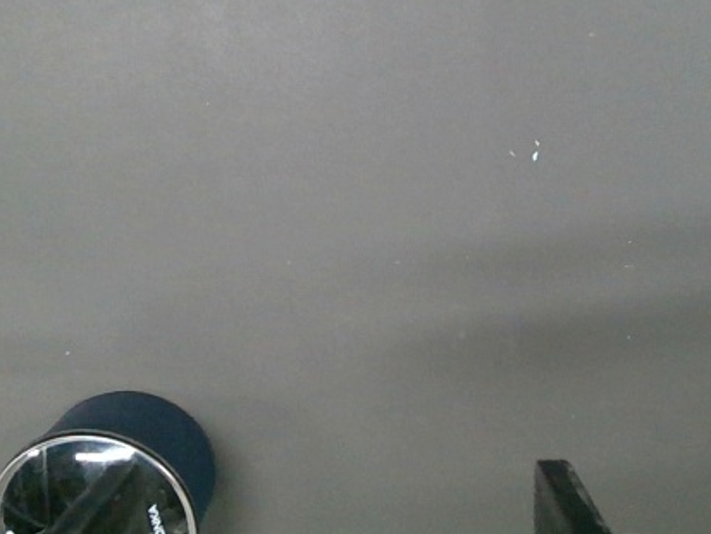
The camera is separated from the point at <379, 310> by 58.7 centimeters.
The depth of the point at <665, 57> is 52.0 centimeters.
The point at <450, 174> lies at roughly 55.4 centimeters from the camera.
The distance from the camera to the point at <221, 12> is 53.1 centimeters.
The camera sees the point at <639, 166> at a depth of 54.3 centimeters.
